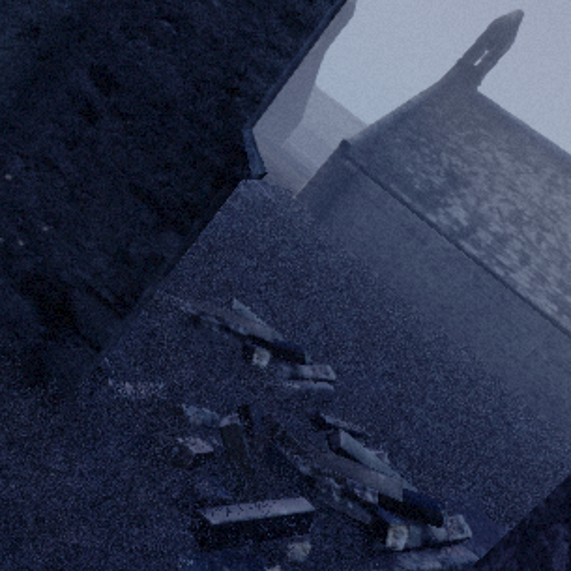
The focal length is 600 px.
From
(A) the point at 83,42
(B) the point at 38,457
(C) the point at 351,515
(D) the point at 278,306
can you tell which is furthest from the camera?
(D) the point at 278,306

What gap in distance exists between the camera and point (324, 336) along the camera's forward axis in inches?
387

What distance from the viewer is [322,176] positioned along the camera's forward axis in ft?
80.9

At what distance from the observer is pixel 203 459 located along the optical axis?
4.37 m

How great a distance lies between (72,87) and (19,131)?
1.33ft

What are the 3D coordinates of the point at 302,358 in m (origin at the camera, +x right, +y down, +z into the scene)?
(0.14, 0.75, 6.95)

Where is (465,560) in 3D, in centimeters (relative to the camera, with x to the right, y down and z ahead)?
(150, 233, 604)

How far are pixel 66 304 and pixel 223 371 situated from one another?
2.95 m

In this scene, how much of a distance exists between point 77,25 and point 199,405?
341 centimetres

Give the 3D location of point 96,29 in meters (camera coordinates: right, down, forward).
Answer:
(-1.02, -1.39, 2.96)

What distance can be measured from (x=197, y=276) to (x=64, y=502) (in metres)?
4.72

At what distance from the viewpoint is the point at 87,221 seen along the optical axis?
325cm

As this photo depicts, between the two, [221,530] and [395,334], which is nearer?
[221,530]

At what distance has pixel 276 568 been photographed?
426 cm

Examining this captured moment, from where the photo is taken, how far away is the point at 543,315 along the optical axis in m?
23.4

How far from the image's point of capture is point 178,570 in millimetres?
3754

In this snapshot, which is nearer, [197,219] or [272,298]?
[197,219]

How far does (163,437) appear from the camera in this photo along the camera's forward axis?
403 centimetres

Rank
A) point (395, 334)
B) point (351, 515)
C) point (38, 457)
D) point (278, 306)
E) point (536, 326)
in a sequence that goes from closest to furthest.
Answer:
1. point (38, 457)
2. point (351, 515)
3. point (278, 306)
4. point (395, 334)
5. point (536, 326)

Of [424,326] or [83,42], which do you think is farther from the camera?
[424,326]

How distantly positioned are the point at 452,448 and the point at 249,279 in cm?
388

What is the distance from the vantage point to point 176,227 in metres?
3.25

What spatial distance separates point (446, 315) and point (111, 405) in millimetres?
21502
